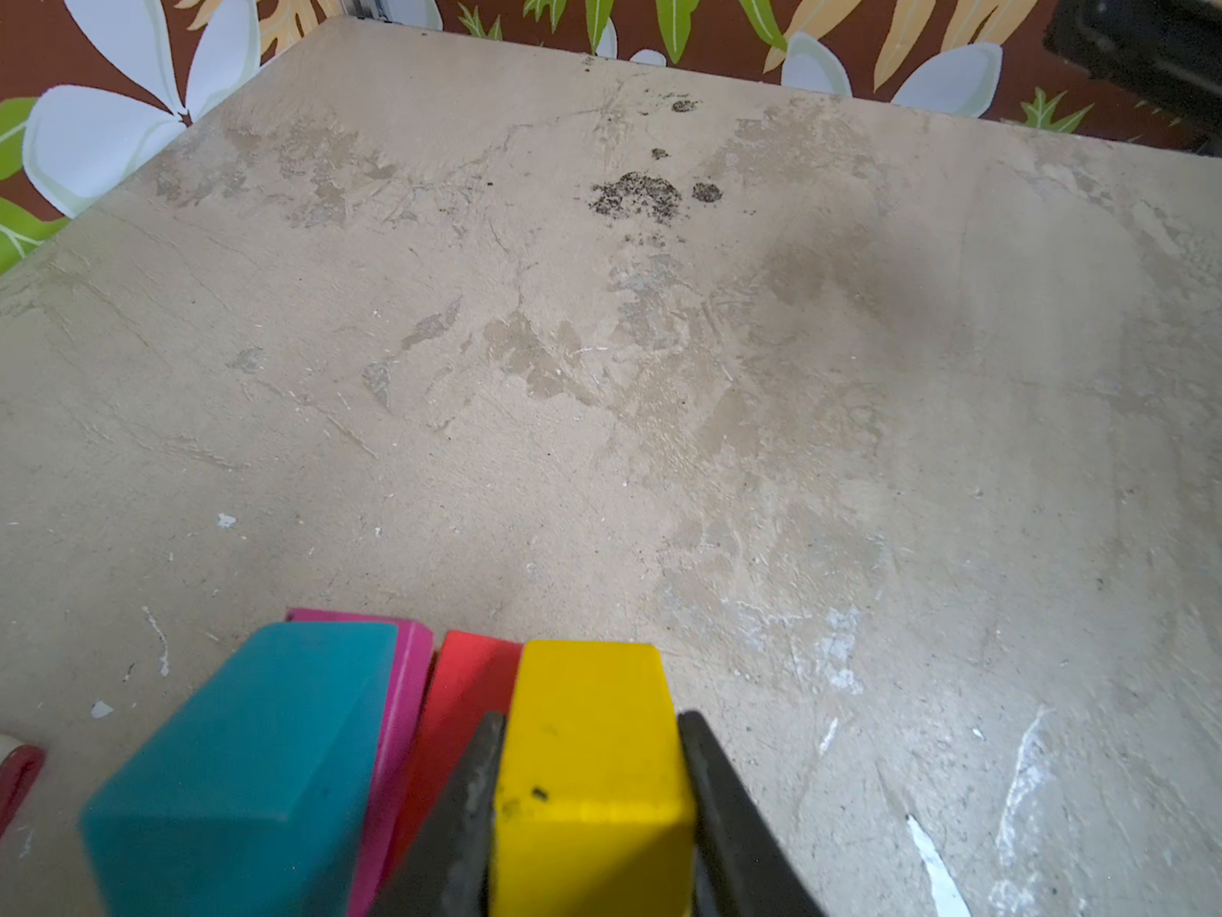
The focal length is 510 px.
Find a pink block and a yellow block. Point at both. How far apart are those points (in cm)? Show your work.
Pink block: pixel (418, 641), depth ~ 11.0 cm
Yellow block: pixel (596, 800), depth ~ 7.4 cm
Offset across the image ~ 3.9 cm
Depth offset = 11.0 - 7.4 = 3.6 cm
Straight-line distance = sqrt(offset across the image**2 + depth offset**2) = sqrt(3.9**2 + 3.6**2) = 5.3 cm
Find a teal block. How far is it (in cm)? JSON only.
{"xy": [224, 823], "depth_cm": 7.1}
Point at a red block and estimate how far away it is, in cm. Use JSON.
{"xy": [473, 676], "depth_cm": 11.6}
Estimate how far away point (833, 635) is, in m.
0.192
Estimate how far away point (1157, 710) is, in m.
0.178
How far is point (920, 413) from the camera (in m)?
0.239
